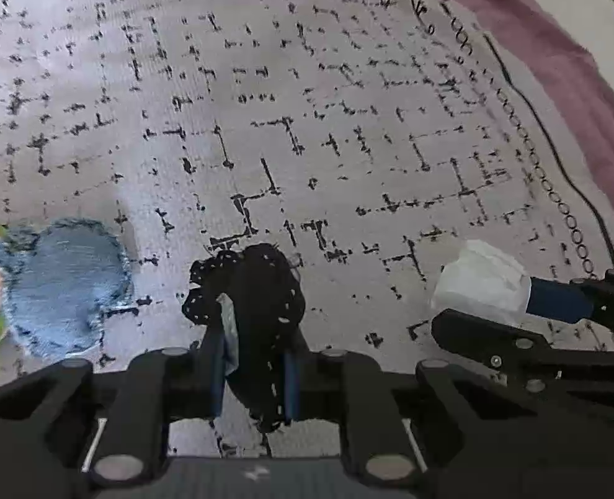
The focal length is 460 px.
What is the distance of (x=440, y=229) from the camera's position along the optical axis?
257mm

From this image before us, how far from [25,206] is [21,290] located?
0.06 m

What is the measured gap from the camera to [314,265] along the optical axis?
226mm

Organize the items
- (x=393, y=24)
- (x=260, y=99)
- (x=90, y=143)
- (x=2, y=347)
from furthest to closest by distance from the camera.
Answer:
(x=393, y=24)
(x=260, y=99)
(x=90, y=143)
(x=2, y=347)

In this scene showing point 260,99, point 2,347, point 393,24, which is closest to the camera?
point 2,347

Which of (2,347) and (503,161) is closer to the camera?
(2,347)

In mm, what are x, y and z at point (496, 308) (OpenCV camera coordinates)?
(83, 26, 189)

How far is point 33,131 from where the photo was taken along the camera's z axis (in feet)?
0.75

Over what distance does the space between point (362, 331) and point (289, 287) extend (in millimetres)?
90

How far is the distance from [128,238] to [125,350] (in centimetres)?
5.4

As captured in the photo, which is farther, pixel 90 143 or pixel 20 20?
pixel 20 20

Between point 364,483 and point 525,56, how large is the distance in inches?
17.03

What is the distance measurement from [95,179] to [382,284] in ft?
0.51

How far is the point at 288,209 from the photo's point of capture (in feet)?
0.77

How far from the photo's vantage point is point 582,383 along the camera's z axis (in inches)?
5.03

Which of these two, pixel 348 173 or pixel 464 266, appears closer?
pixel 464 266

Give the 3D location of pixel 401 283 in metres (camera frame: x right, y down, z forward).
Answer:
(0.048, 0.018, 0.233)

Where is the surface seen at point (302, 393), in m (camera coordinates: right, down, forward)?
(0.000, 0.032, 0.098)

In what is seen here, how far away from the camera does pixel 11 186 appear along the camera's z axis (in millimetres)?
209

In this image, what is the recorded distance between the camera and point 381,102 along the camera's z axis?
290 millimetres

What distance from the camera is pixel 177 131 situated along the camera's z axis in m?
0.24

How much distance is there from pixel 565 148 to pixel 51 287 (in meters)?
0.38

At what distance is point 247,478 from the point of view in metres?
0.06
